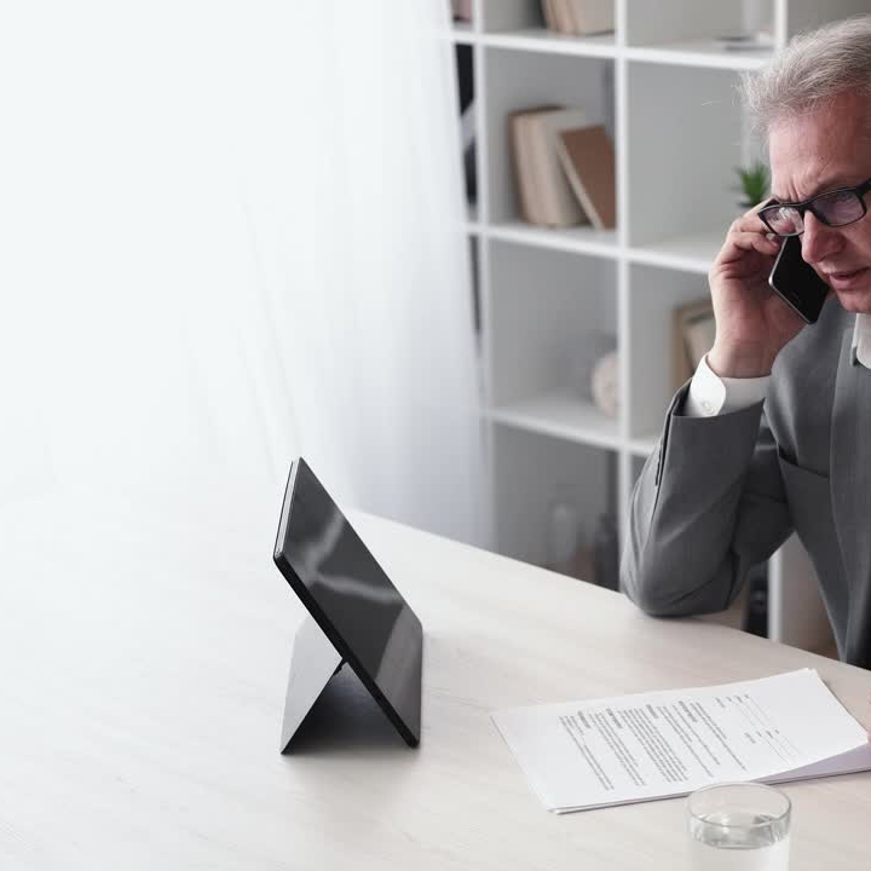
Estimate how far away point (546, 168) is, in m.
3.482
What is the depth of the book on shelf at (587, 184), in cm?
346.1
